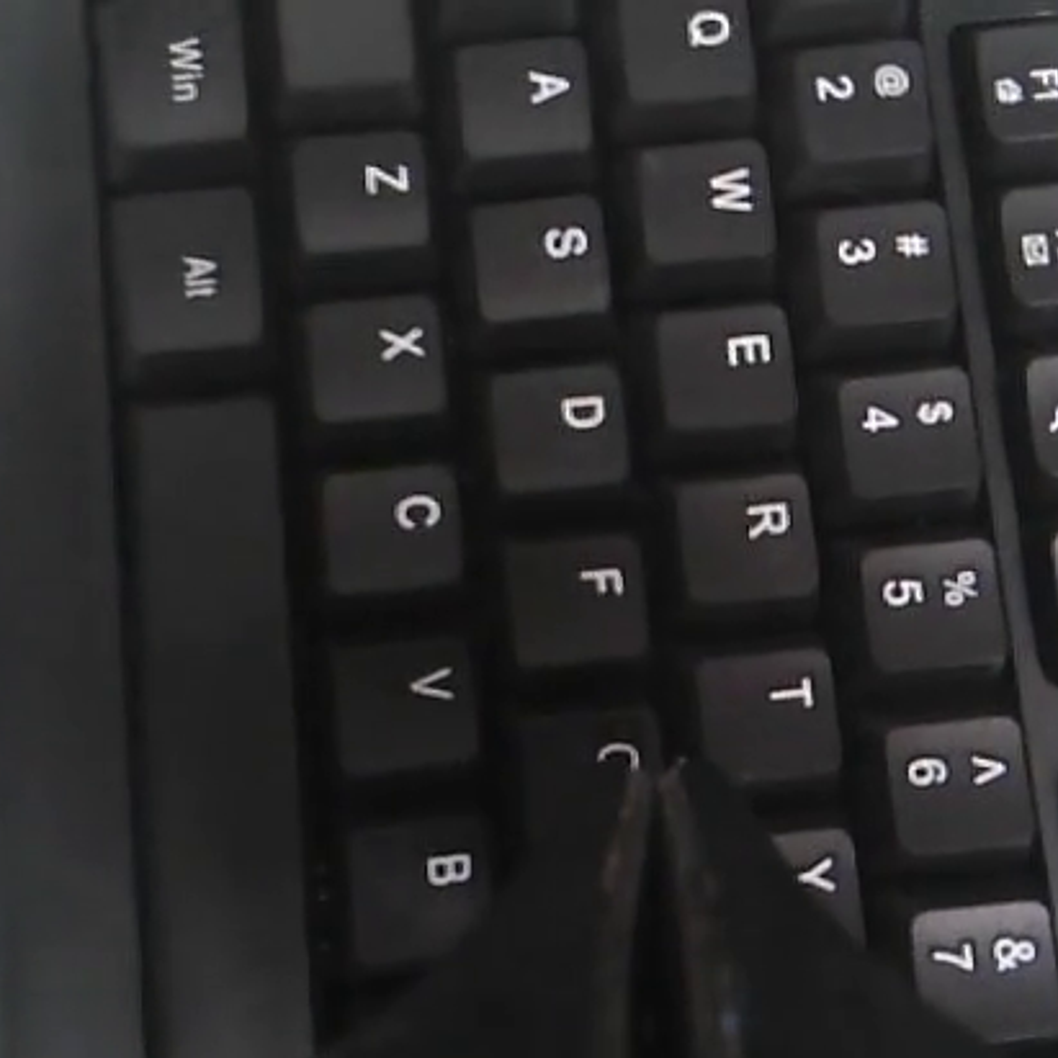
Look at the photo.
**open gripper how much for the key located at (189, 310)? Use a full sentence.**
In reality, the key located at (189, 310) is 1.6cm wide.

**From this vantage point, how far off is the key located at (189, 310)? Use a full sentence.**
The camera sees the key located at (189, 310) at a depth of 13.7cm.

